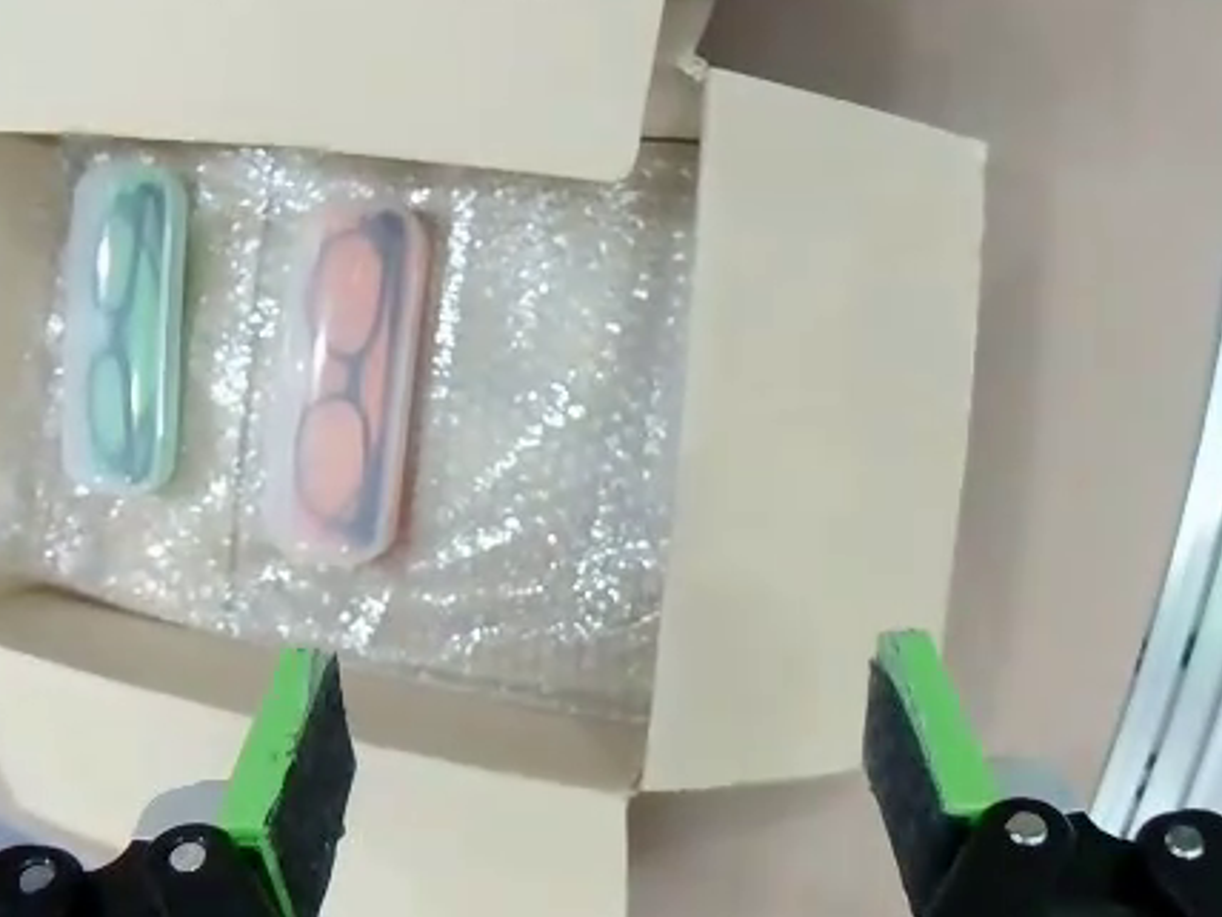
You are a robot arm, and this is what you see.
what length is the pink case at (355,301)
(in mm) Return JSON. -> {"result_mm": 167}
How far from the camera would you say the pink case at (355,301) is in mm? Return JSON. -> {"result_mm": 474}
